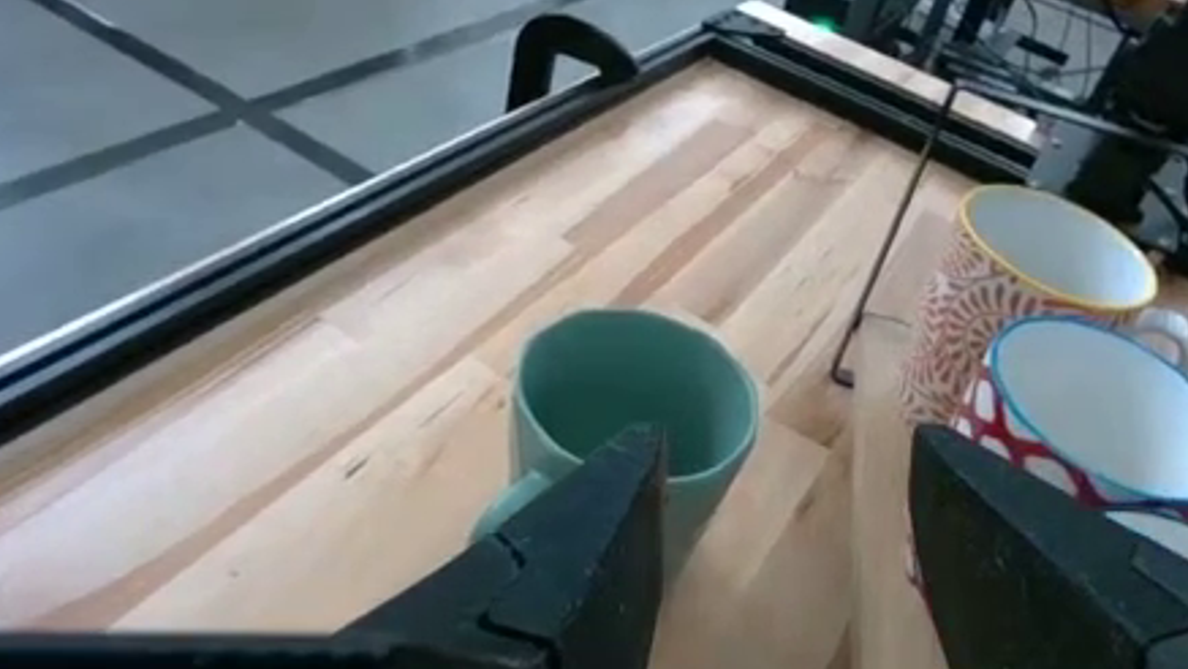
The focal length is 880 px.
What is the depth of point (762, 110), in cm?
74.6
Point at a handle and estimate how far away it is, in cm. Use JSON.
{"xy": [1159, 322], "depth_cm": 35.4}
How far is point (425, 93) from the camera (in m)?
2.417
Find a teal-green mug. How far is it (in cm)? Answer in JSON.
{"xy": [621, 368], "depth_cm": 35.7}
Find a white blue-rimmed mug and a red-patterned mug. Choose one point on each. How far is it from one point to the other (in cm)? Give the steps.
White blue-rimmed mug: pixel (1080, 409), depth ≈ 28.7 cm
Red-patterned mug: pixel (1037, 259), depth ≈ 35.7 cm
Offset in the image plane ≈ 5.4 cm
Depth offset = 35.7 - 28.7 = 7.0 cm
Distance = √(offset in the image plane² + depth offset²) = √(5.4² + 7.0²) = 8.8 cm
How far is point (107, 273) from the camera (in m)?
1.607
